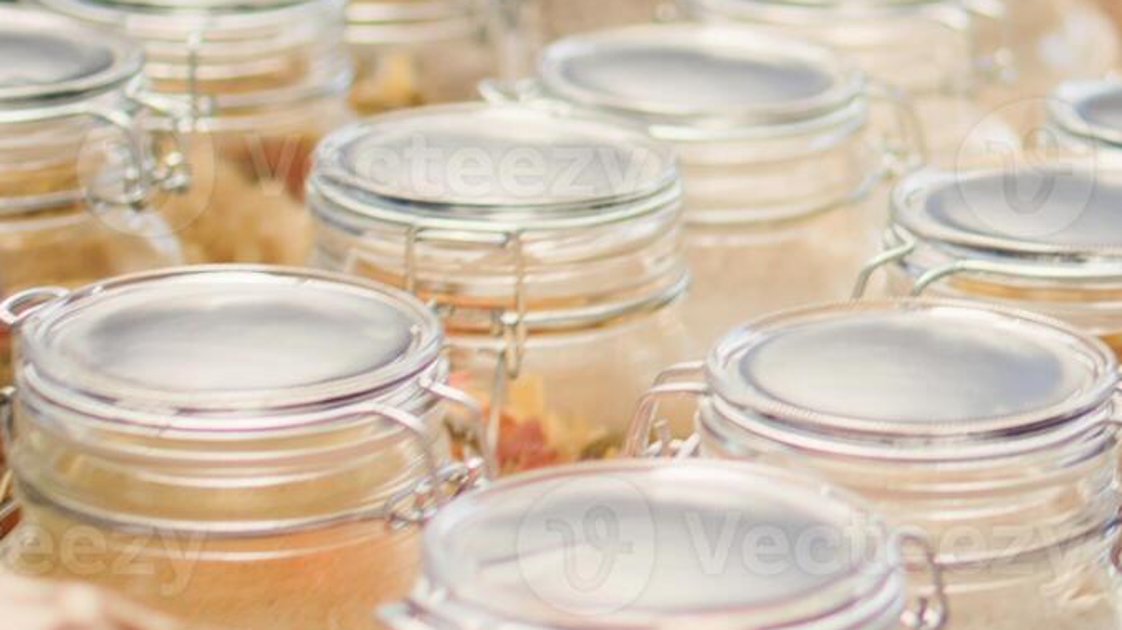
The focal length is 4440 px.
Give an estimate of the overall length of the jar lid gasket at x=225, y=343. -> Roughly 100 mm at its longest.
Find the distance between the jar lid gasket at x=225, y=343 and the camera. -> Its depth is about 1044 mm.
